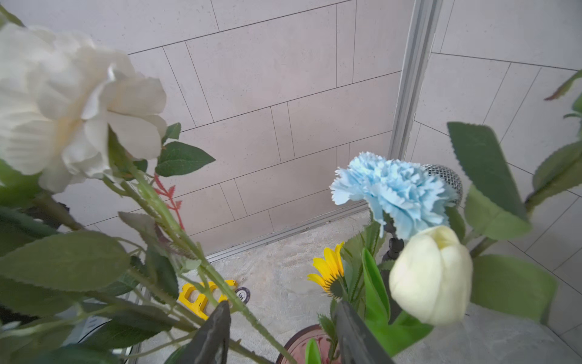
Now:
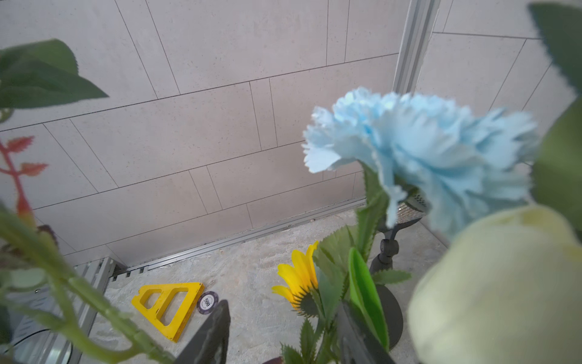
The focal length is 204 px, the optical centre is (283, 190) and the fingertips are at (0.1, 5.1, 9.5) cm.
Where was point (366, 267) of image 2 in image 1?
[373, 260]
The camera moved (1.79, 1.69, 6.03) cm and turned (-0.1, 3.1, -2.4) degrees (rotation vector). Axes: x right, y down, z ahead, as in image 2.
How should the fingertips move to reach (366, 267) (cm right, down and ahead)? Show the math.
Same point in image 1: (373, 260)
Lens distortion: small, but non-square pixels can throw off triangulation
Depth ≈ 8.3 cm
Right of the camera ≈ 3.4 cm
Down from the camera ≈ 2.9 cm
From the fingertips = (right, down, depth) − fingertips = (3.4, 2.9, 8.3) − (0.1, 5.1, 9.5) = (3.3, -2.2, -1.2) cm
Is that point where the fingertips would close? no
